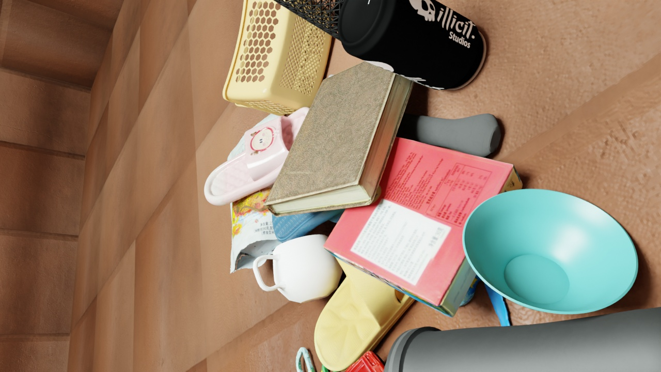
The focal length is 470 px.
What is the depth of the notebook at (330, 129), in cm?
55.8
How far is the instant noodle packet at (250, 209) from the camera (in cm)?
77.5
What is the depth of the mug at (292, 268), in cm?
60.9
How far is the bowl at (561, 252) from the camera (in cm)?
37.4
